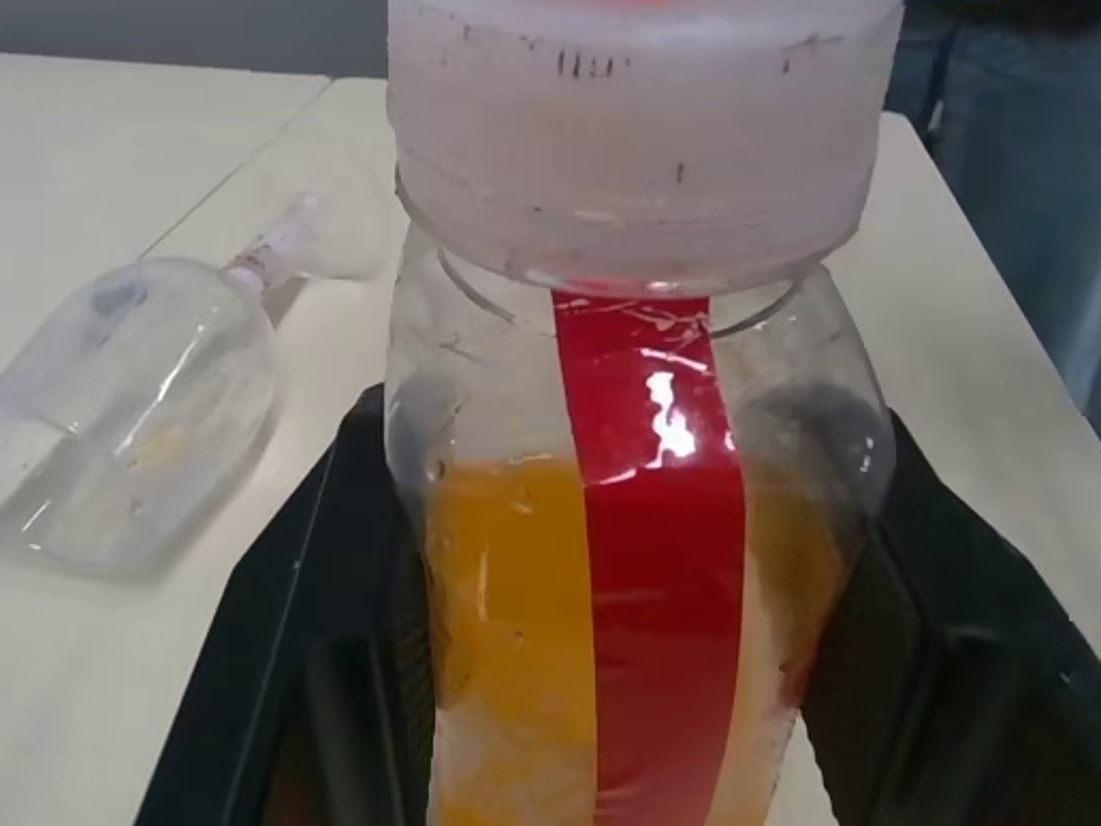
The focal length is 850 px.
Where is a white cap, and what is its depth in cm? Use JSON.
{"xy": [600, 141], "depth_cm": 5.5}
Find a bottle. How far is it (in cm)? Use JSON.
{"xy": [639, 442], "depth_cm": 5.9}
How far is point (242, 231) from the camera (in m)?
0.39
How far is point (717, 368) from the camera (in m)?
0.06
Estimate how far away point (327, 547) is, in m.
0.07
